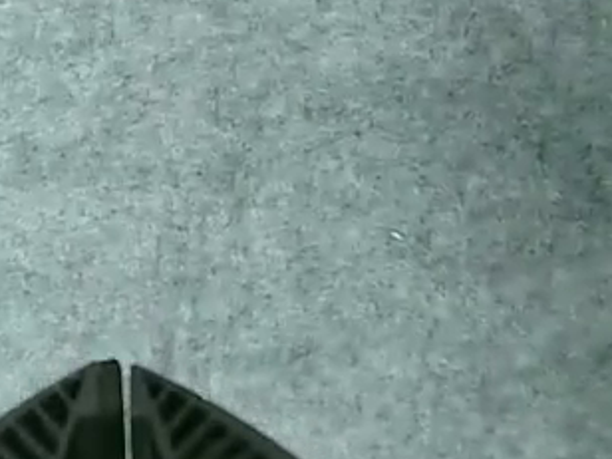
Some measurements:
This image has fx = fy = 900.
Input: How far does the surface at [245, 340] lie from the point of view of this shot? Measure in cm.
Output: Approx. 29.3 centimetres
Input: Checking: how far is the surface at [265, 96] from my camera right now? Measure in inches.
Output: Approx. 11.8 inches
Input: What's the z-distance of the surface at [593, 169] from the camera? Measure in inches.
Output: Approx. 11.5 inches
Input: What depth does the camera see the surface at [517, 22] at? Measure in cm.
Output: Approx. 29.8 centimetres
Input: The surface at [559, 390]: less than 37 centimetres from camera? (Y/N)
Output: Y
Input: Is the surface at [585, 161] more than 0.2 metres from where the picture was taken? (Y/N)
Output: Y
